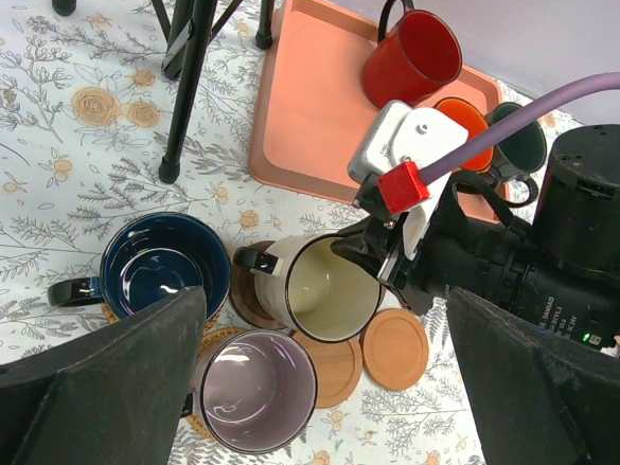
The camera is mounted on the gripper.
Question: Is less or more of the navy cup seen at <167, 251> found on the photo's left half than on its right half?
Answer: more

Question: If the gripper and the navy cup seen at <167, 251> were listed in the camera's left-to-right order, would the navy cup seen at <167, 251> come last?
Answer: no

